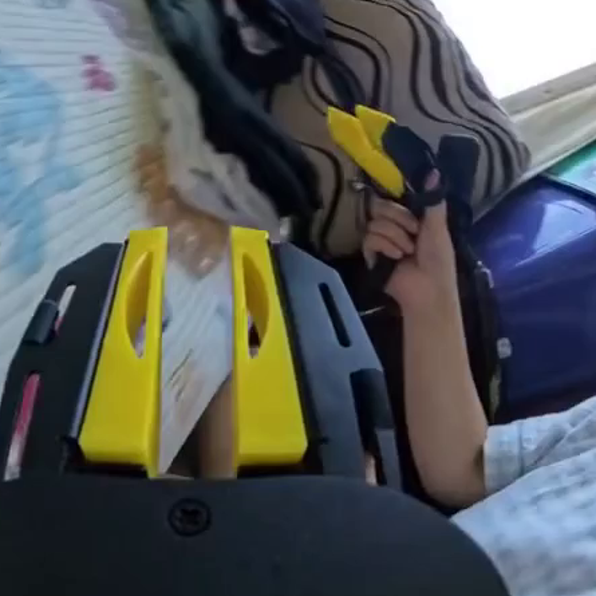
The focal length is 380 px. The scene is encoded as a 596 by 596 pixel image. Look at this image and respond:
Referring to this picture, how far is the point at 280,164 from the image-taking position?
0.456 m

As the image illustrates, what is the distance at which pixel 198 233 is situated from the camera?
1.381 feet

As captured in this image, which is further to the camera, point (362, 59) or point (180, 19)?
point (362, 59)

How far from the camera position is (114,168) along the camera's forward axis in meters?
0.298

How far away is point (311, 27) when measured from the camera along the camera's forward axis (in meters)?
0.582

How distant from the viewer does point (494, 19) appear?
1080 millimetres

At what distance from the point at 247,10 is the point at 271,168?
1.017 feet

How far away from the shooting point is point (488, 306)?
687 millimetres

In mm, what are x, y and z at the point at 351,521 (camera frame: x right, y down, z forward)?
(10, 35, 56)

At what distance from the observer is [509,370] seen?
2.508ft

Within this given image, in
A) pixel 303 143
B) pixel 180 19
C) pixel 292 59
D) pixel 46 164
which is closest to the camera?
pixel 46 164

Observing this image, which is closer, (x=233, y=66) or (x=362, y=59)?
(x=233, y=66)

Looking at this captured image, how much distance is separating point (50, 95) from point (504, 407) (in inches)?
38.38

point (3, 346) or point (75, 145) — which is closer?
point (3, 346)

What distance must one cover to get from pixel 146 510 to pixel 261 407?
30 mm

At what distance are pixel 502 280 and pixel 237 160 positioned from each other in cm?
60.9

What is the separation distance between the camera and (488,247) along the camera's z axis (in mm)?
836

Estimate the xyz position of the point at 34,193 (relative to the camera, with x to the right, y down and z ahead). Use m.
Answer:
(-0.176, -0.065, 0.203)

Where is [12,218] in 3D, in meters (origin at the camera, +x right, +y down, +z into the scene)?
(-0.174, -0.043, 0.183)

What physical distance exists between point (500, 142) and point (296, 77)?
0.535 meters

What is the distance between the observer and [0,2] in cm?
17.4

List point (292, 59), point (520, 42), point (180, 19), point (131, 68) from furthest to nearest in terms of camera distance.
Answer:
point (520, 42), point (292, 59), point (180, 19), point (131, 68)

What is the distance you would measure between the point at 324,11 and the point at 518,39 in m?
0.912
